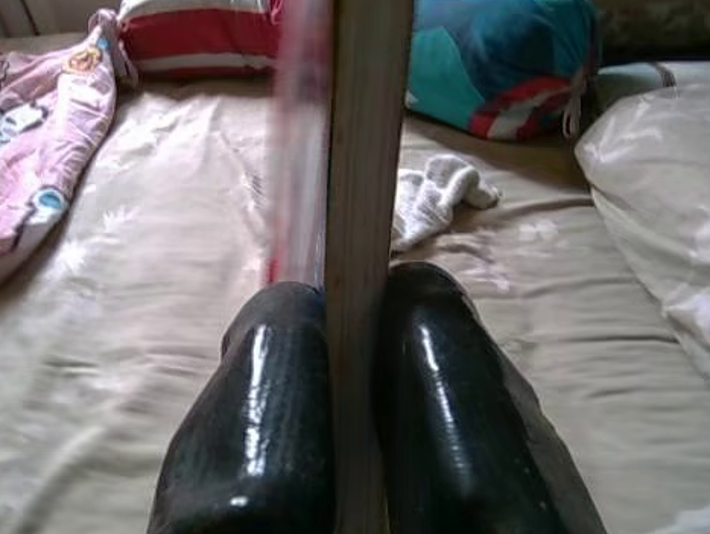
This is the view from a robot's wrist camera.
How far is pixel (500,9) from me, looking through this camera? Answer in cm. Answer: 75.9 centimeters.
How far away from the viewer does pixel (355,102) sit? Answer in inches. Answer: 2.9 inches.
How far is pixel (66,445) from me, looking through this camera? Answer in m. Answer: 0.491 meters.
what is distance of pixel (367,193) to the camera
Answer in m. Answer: 0.077 meters.
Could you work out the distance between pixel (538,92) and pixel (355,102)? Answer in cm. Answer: 76.8 centimeters.
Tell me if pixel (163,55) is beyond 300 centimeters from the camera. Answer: No.
